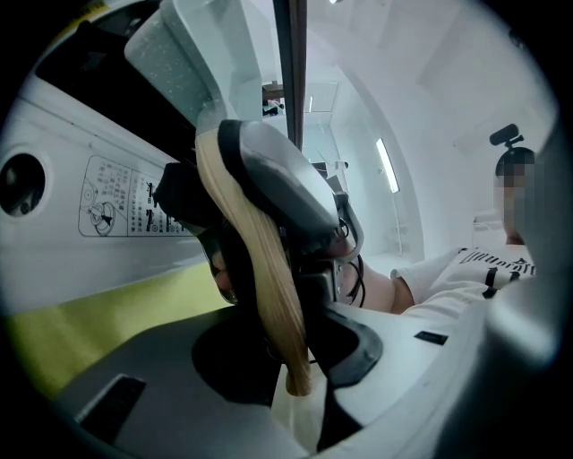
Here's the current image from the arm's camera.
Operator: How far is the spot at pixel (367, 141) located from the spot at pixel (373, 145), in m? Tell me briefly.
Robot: Around 0.30 meters.
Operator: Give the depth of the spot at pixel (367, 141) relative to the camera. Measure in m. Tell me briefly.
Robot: That's 2.79 meters.
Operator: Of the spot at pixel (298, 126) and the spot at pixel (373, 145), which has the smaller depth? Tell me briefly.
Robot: That's the spot at pixel (298, 126).
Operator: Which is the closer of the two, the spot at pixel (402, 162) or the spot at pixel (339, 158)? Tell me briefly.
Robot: The closer one is the spot at pixel (402, 162).
